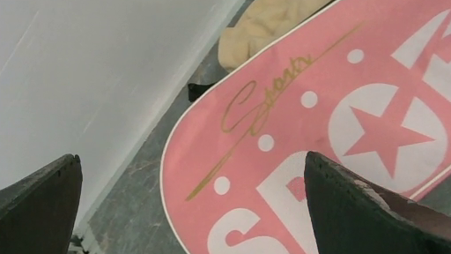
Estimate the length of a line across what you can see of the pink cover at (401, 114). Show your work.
Physical span ≈ 21.1 cm
Endpoints: (324, 10), (447, 175)
Span in the image = √((447 − 324)² + (175 − 10)²) = 206 px
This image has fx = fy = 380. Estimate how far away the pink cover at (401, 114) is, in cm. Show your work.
Depth = focal length × physical span / span in the image = 380 × 21.1 / 206 = 38.9 cm
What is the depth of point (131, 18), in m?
0.532
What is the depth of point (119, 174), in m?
0.630
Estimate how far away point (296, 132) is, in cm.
40.2
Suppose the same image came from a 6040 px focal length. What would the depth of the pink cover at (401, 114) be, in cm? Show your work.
Depth = focal length × physical span / span in the image = 6040 × 21.1 / 206 = 618.7 cm
